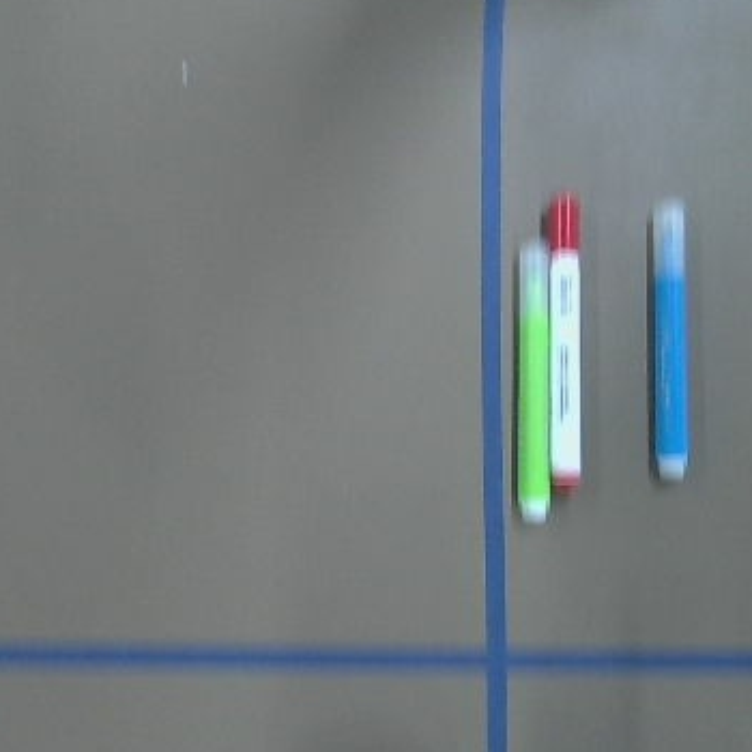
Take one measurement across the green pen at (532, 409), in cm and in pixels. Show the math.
True size ≈ 14.1 cm
Edges: (532, 241), (532, 523)
Apparent size = 523 - 241 = 282 px
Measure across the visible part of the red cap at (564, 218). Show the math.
True size ≈ 2.8 cm
Edges: (564, 194), (564, 248)
Apparent size = 248 - 194 = 54 px
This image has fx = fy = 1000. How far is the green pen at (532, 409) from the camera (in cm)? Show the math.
Distance = focal length · true size / apparent size = 1000 · 14.1 / 282 = 50.0 cm
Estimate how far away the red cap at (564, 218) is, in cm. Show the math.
Distance = focal length · true size / apparent size = 1000 · 2.8 / 54 = 51.9 cm
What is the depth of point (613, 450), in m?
0.503
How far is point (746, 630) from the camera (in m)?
0.503
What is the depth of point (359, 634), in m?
0.499
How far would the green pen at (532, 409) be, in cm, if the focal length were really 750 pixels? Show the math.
Distance = focal length · true size / apparent size = 750 · 14.1 / 282 = 37.5 cm
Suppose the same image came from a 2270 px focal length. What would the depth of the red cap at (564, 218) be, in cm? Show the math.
Distance = focal length · true size / apparent size = 2270 · 2.8 / 54 = 117.7 cm
